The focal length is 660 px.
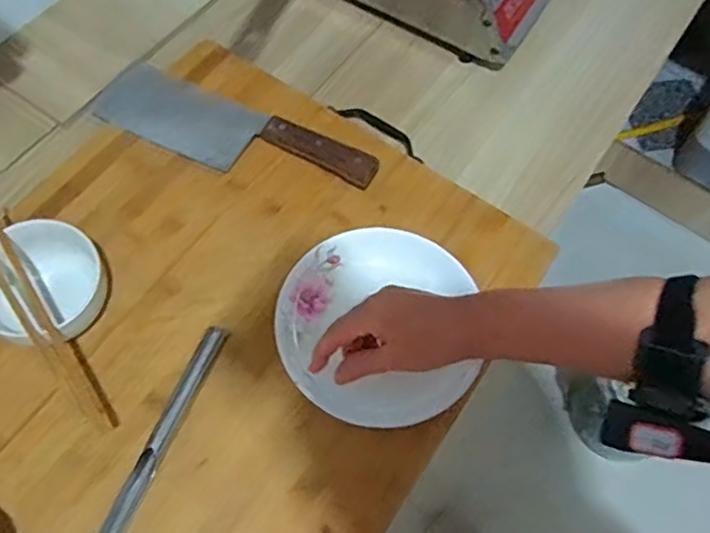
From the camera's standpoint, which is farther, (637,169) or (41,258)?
(637,169)

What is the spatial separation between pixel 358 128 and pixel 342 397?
0.294 meters

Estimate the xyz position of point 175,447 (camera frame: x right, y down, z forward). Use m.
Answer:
(-0.143, 0.144, 0.524)

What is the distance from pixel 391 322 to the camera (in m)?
0.454

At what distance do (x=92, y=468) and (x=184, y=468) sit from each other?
72 mm

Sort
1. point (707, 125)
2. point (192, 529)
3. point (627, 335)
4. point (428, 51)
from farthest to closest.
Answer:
point (707, 125) > point (428, 51) > point (192, 529) > point (627, 335)

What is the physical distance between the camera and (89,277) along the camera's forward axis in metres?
0.562

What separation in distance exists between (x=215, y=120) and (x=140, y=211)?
125mm

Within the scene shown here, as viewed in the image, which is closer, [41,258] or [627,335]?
[627,335]

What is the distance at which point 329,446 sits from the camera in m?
0.533

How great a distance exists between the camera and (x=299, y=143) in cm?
64.0

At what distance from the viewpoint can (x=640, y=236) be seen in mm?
1421

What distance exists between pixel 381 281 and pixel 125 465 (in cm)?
25.8

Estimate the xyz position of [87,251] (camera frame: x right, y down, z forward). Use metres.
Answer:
(-0.228, -0.013, 0.559)

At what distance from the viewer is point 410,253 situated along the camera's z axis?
58.1 centimetres

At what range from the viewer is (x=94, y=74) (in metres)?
0.707

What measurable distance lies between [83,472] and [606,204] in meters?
1.230

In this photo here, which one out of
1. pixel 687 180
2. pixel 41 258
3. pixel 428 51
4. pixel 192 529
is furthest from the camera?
pixel 687 180

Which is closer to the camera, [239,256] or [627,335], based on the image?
[627,335]

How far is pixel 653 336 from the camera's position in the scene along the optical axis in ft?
1.237

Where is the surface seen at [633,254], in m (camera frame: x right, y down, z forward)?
(0.598, -0.025, 1.412)

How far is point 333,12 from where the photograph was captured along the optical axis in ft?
2.512
